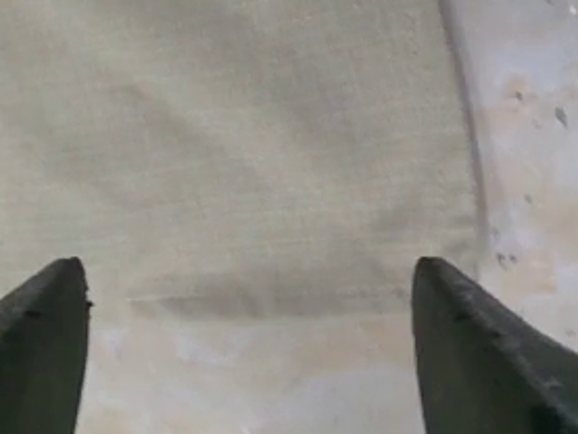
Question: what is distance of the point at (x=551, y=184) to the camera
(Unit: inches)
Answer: Close to 9 inches.

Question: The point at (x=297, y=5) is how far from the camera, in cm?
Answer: That's 22 centimetres.

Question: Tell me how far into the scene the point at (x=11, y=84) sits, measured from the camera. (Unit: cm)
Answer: Looks like 25 centimetres.

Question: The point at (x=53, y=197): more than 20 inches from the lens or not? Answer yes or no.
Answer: no

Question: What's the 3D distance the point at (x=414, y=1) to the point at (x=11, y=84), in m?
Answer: Best guess: 0.11 metres.

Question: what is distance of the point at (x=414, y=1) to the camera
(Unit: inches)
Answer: It's 8 inches away.

